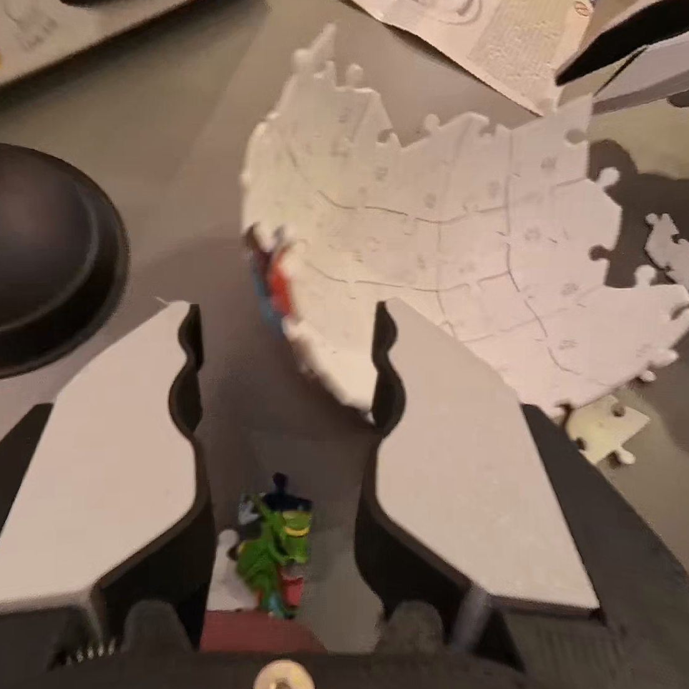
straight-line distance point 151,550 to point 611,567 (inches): 2
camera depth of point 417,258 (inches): 7
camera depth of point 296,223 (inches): 6
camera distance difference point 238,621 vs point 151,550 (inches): 3
